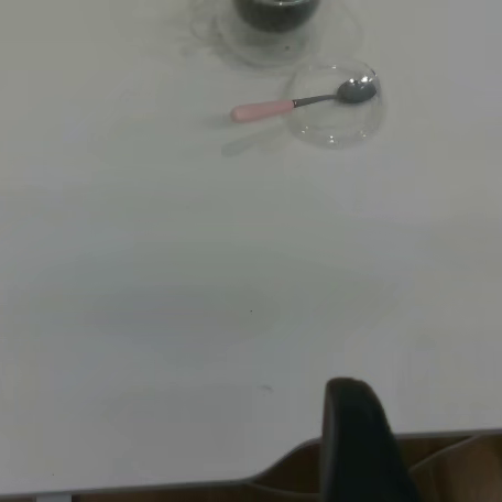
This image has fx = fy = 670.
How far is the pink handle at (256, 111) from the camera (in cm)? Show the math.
Physical size ≈ 5.3 cm
Opposite edges: (232, 116), (293, 104)
Size in the image = √((293 − 232)² + (116 − 104)²) = 62 px
Distance = focal length × physical size / size in the image = 670 × 5.3 / 62 = 57.3 cm
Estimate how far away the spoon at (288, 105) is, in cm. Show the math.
Physical size ≈ 12.5 cm
Opposite edges: (231, 118), (375, 87)
Size in the image = √((375 − 231)² + (118 − 87)²) = 147 px
Distance = focal length × physical size / size in the image = 670 × 12.5 / 147 = 57.0 cm
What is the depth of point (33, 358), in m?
0.48
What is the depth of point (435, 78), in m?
0.58
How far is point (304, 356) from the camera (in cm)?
48.2
